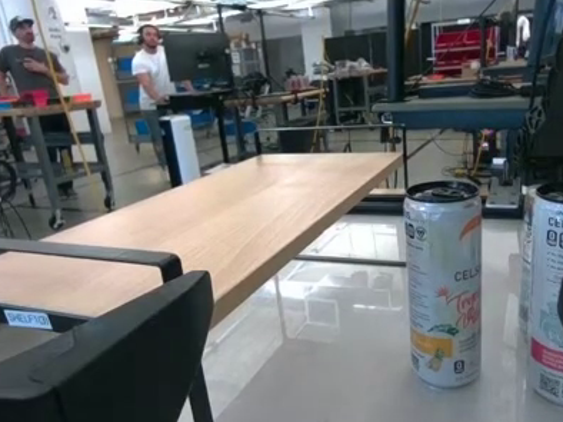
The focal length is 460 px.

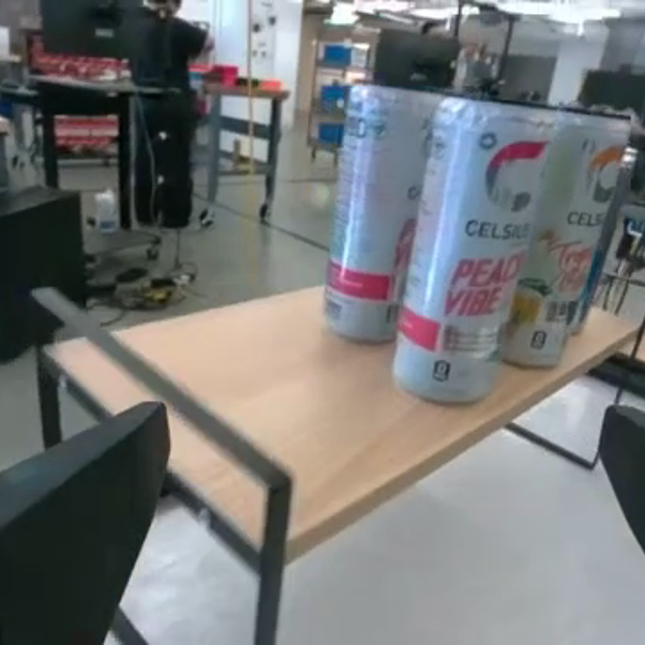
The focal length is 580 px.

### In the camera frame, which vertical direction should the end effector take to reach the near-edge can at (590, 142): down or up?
up

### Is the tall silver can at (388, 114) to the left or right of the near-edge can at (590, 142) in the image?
left

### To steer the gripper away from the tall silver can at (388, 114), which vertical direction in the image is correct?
down

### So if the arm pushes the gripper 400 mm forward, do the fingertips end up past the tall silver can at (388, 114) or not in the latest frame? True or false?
true

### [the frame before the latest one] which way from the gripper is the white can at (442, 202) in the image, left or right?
right

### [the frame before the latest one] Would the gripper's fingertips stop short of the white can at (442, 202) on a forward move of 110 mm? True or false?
true

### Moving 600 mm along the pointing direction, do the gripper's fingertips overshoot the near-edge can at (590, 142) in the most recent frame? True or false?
true

